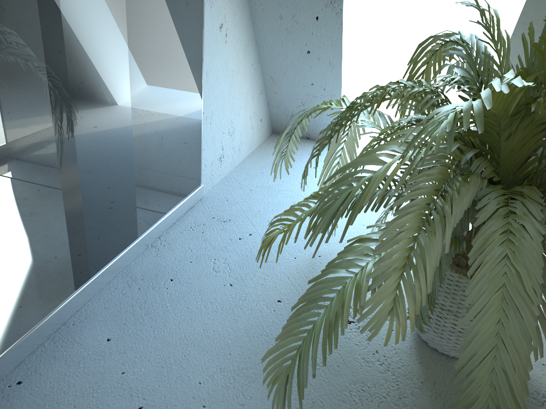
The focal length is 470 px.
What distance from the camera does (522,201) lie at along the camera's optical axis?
89cm

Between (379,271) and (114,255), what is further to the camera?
(114,255)

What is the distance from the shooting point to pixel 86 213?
127 cm

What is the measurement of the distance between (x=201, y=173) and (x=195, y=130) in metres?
0.21

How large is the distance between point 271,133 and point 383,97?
1.87 meters

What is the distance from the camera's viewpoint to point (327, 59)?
2.23 m

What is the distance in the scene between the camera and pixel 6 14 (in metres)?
0.90

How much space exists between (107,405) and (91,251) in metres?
0.44

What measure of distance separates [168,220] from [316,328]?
1018 mm

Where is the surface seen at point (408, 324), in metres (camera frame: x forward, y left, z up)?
(1.39, -0.40, -0.35)

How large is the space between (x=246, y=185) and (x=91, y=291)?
96 cm

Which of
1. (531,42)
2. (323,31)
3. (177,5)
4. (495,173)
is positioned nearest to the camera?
(531,42)

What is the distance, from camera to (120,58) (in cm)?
128

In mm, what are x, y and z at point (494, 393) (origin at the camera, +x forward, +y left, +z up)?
(828, -388, -331)

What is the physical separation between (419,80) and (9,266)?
1.00 metres

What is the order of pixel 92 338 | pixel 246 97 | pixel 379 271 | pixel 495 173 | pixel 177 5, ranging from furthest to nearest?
pixel 246 97, pixel 177 5, pixel 92 338, pixel 495 173, pixel 379 271

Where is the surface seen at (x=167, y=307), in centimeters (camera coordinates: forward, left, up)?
(136, 30, -30)

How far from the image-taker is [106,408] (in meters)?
1.04

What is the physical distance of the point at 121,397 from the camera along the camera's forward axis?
1.07 metres

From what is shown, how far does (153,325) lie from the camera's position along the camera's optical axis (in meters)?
1.29

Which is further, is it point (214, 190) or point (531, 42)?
point (214, 190)

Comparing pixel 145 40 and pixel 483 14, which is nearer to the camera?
pixel 483 14

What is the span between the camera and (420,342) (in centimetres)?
132
